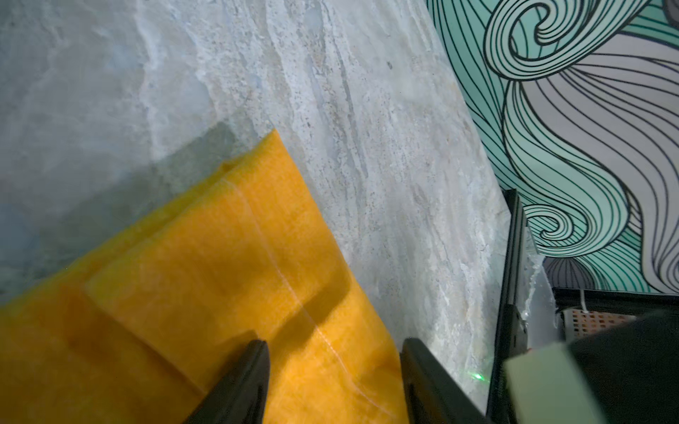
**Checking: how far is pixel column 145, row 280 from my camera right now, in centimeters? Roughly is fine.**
8 cm

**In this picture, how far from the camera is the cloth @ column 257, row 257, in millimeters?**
108 mm

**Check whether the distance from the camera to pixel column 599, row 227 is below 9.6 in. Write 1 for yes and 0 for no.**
0

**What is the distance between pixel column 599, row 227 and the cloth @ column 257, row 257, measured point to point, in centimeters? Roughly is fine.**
56 cm

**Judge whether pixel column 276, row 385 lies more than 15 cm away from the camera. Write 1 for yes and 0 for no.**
0

